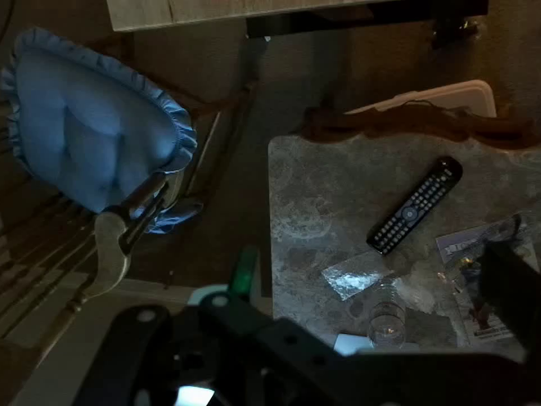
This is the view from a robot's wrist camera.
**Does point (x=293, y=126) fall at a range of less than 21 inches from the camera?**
Nope

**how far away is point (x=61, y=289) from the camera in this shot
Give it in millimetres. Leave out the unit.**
1062

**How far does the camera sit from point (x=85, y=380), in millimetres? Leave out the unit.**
88

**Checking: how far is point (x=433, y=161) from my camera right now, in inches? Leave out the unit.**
27.6

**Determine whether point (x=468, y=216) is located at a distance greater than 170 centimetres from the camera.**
Nope

